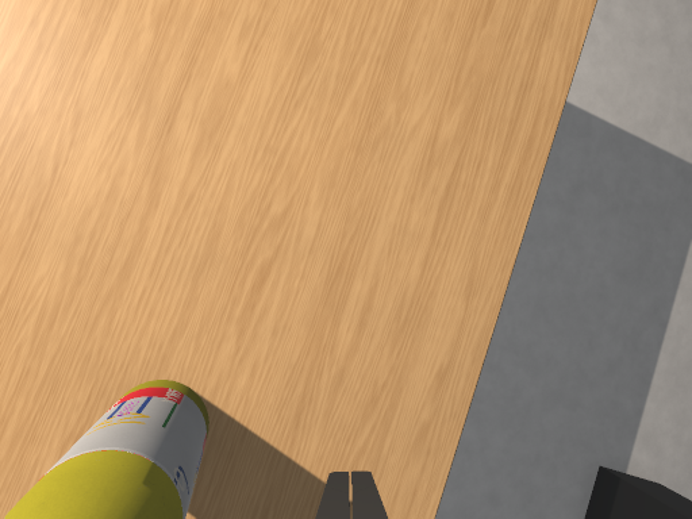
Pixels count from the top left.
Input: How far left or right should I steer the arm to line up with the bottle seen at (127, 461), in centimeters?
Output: From here, 8 cm left.
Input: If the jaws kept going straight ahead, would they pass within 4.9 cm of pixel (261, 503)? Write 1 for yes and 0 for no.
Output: 0
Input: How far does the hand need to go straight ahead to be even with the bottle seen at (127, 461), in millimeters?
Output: It's 32 mm.
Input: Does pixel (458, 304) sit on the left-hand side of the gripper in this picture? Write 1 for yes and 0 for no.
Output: 0
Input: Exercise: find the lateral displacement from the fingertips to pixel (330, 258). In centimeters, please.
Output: I'd say 1 cm left.
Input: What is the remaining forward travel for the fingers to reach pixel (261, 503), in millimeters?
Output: Around 137 mm to go.
